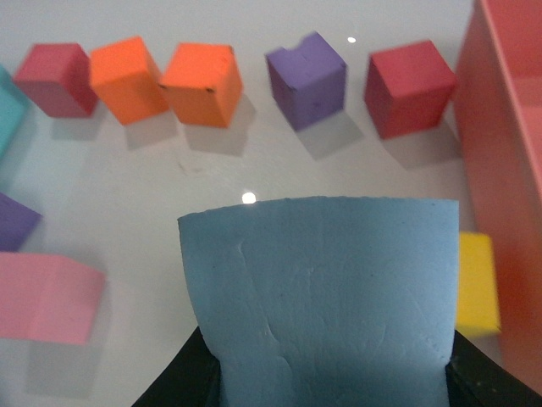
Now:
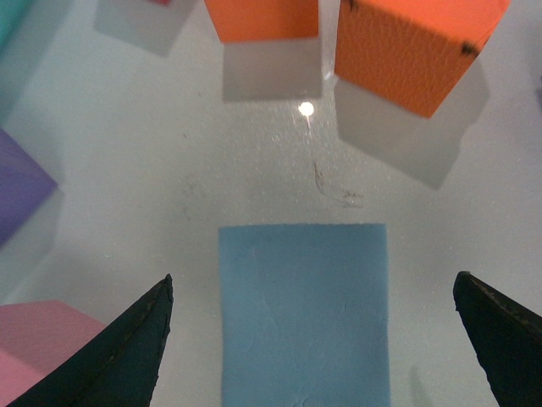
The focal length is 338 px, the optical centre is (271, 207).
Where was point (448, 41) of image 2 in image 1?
[200, 89]
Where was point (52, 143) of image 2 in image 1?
[36, 199]
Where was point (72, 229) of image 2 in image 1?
[54, 236]
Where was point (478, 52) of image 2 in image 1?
[214, 90]
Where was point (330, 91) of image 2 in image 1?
[182, 131]
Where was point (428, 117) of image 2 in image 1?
[227, 127]
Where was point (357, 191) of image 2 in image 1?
[202, 169]
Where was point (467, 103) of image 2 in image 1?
[245, 117]
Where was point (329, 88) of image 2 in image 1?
[181, 130]
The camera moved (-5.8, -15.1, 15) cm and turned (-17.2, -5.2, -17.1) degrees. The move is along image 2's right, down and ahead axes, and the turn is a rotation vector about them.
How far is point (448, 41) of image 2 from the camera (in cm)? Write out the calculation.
Match in image 1: (200, 89)
Lens distortion: small
With the camera's turn undone = (200, 89) rotated by (17.2, 5.2, 17.1) degrees = (282, -54)
Shift in x = 282 - 448 = -166 px
Pixels from centre = 282 - 271 = 11 px
Depth = (focal length * move right - pixels from centre * move ahead) / shift = (338 * (-5.8) - 11 * 15) / (-166) = (-1960.4 - 165) / (-166) = -2125.4 / (-166) = 12.8 cm
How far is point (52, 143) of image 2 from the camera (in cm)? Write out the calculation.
Match in image 1: (36, 199)
Lens distortion: small
With the camera's turn undone = (36, 199) rotated by (17.2, 5.2, 17.1) degrees = (90, 30)
Shift in y = 30 - 143 = -113 px
Pixels from centre = 30 - 207 = -177 px
Depth = (focal length * move down - pixels from centre * move ahead) / shift = (338 * (-15.1) - (-177) * 15) / (-113) = (-5103.8 - (-2655)) / (-113) = -2448.8 / (-113) = 21.7 cm
